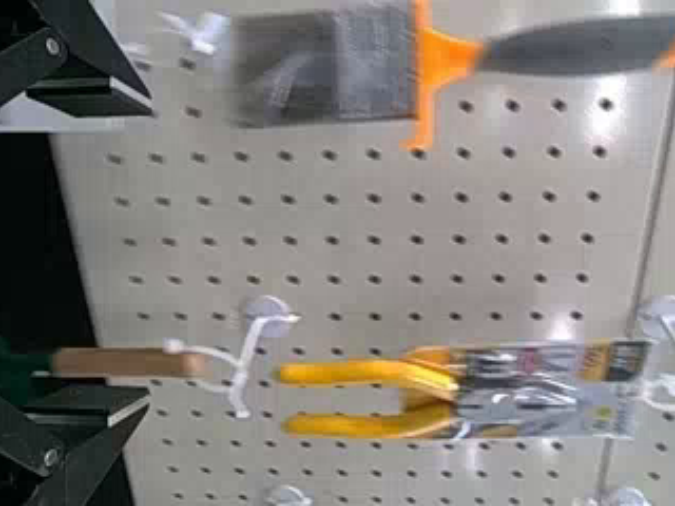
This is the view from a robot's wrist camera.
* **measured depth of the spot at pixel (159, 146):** 31.1 cm
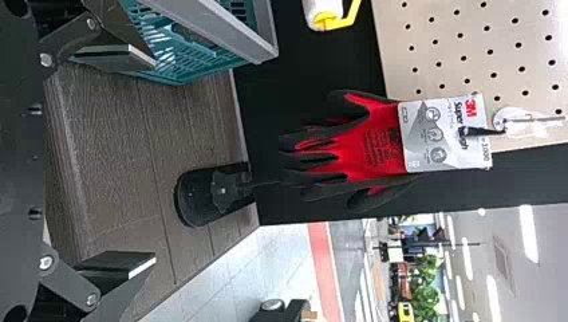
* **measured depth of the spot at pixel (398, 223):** 543.2 cm
